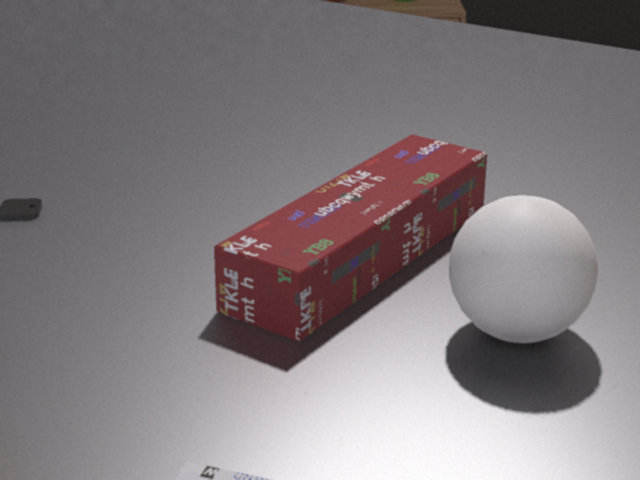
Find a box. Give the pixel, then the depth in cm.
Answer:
(347,235), 57.8 cm

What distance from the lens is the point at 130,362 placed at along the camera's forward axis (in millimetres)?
543

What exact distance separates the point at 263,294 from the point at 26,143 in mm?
286

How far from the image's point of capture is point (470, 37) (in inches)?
39.31

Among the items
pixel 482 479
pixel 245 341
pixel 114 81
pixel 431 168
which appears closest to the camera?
pixel 482 479

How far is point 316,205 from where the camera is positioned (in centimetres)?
60.9

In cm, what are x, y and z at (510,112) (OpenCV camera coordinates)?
(13.1, -8.8, 83.8)

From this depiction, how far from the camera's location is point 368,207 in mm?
607

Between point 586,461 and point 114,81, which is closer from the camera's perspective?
point 586,461

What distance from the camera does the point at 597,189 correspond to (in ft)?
2.361

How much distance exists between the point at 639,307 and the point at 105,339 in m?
0.256

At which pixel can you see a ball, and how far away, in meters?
(523, 269), 0.521 meters

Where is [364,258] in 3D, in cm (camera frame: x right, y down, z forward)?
(2.2, 0.9, 58.9)

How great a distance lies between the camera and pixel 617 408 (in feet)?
1.681

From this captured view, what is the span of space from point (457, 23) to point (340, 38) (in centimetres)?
11.0

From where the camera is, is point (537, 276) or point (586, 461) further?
point (537, 276)

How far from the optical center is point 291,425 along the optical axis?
1.640ft

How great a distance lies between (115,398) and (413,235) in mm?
187

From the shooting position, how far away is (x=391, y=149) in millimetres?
678
